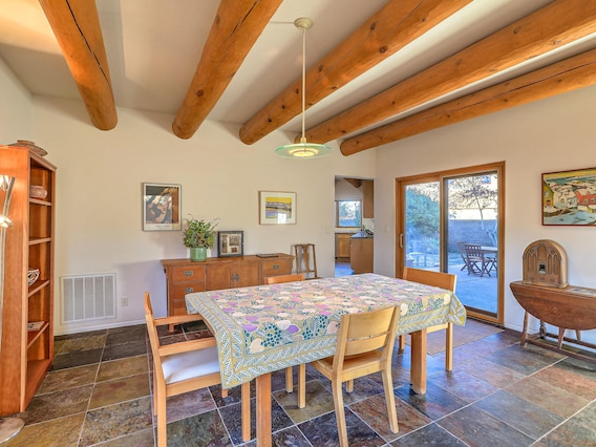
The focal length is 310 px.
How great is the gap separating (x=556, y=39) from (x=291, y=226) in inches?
140

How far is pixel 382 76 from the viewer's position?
294cm

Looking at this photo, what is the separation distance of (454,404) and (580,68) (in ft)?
9.16

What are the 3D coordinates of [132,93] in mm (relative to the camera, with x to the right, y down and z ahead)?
(-1786, -1400, 3370)

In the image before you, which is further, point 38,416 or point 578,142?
point 578,142

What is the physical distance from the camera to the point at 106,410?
2130 millimetres

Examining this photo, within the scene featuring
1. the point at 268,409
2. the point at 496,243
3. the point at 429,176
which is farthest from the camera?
the point at 429,176

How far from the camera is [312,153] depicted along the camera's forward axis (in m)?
2.41

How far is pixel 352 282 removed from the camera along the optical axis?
8.91 feet

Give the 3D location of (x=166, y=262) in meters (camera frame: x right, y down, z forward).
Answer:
(-1.56, 0.47, 3.70)

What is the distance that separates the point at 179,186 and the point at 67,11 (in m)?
2.57

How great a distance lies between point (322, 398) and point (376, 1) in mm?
2690

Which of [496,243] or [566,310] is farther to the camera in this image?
[496,243]

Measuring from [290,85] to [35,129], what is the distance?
111 inches

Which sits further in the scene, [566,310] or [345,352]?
[566,310]

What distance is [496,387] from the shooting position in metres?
2.43

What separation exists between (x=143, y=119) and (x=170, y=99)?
0.60m

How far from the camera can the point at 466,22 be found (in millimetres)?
2148

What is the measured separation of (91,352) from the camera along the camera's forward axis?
3.07 meters

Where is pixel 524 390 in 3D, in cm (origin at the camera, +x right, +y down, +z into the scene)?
(172, 127, 239)

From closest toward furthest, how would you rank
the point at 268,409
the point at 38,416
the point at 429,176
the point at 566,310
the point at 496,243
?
the point at 268,409 < the point at 38,416 < the point at 566,310 < the point at 496,243 < the point at 429,176

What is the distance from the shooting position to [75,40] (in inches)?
71.8

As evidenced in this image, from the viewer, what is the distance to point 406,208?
516 centimetres
